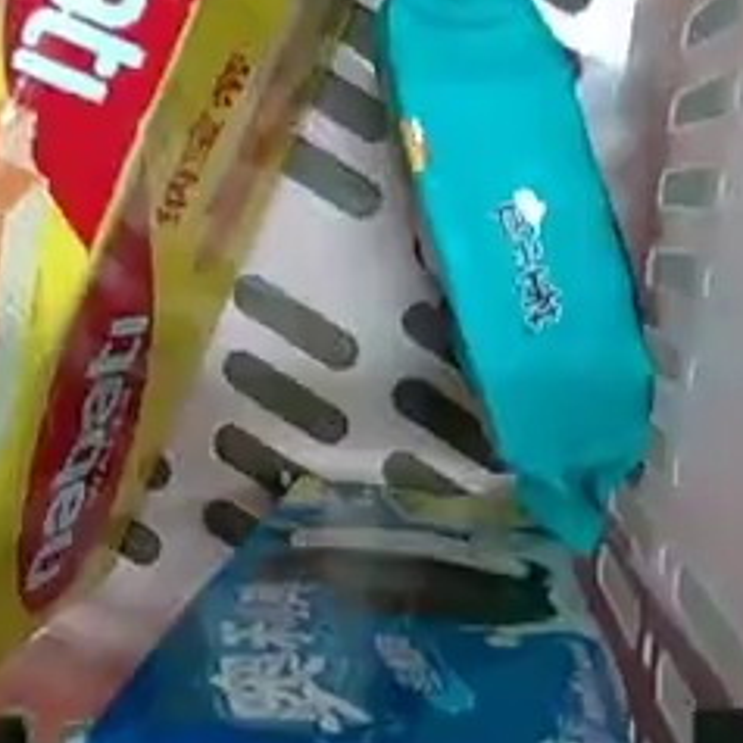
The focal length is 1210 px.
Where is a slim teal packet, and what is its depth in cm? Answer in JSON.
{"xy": [529, 254], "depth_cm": 24.2}
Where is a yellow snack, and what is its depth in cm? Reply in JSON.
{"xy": [82, 220], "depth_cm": 19.6}
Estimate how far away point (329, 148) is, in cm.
28.6
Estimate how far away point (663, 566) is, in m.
0.218
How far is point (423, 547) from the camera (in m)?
0.230
